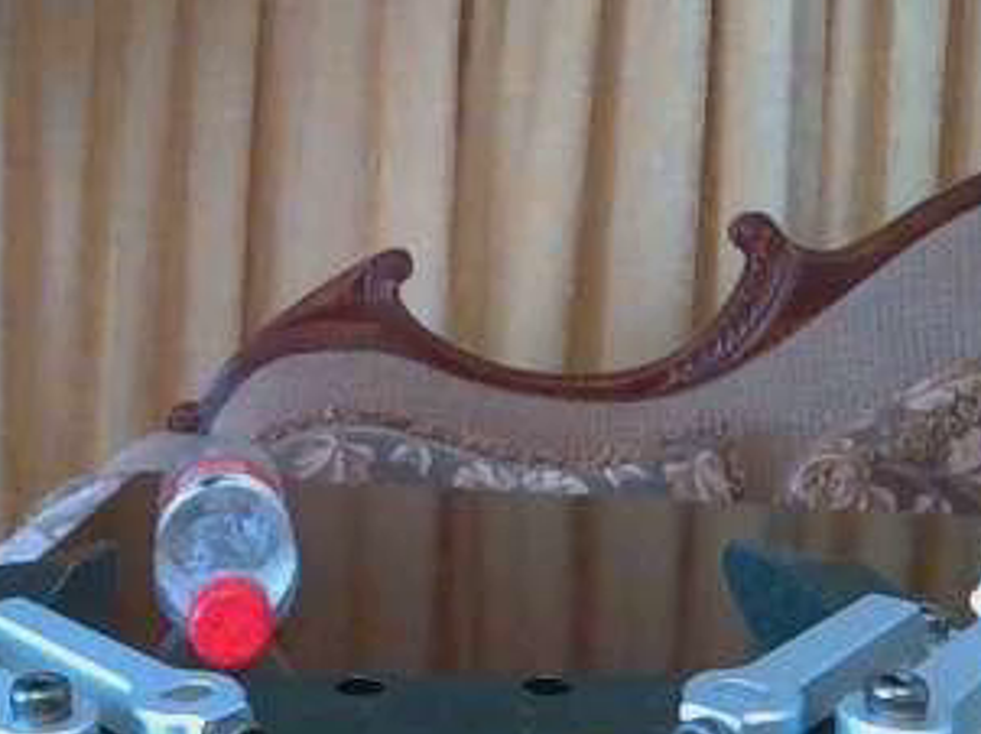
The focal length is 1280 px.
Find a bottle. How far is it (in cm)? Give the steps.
Position in the image: (219, 544)
Edge pixels: (154, 556), (297, 556)
Span in the image = 297 − 154 = 143 px
Actual span ≈ 6.2 cm
Depth = focal length × actual span / span in the image = 1280 × 6.2 / 143 = 55.5 cm
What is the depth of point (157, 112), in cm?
253.9
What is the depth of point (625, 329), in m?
2.495
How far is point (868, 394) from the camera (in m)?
1.835
